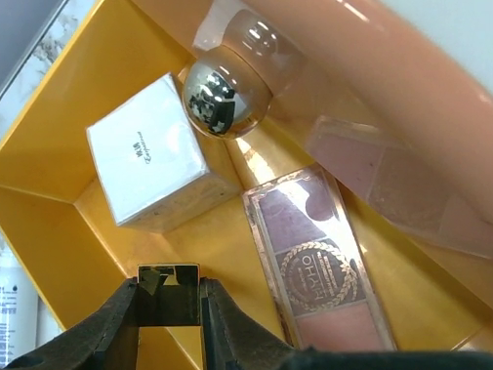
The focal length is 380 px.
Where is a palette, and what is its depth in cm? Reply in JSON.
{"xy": [317, 278], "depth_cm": 18.2}
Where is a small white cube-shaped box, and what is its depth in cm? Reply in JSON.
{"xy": [165, 173], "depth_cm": 17.8}
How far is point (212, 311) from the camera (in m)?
0.113
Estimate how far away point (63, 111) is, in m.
0.198
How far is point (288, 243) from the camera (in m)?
0.190
